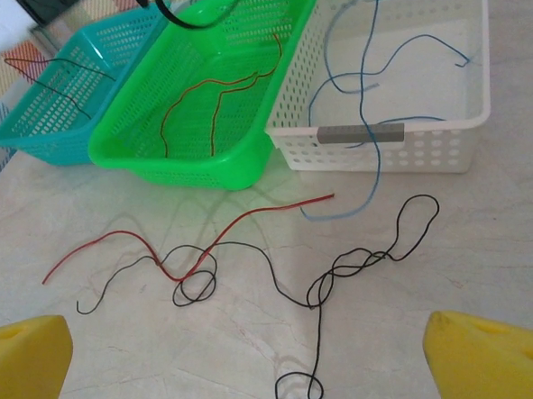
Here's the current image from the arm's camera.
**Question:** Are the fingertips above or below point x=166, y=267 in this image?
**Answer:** below

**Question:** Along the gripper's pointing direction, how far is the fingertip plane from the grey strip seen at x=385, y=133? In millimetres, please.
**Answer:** 247

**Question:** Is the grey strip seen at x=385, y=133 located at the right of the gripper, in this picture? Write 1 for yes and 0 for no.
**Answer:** 1

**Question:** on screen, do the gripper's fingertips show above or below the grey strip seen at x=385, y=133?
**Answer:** below

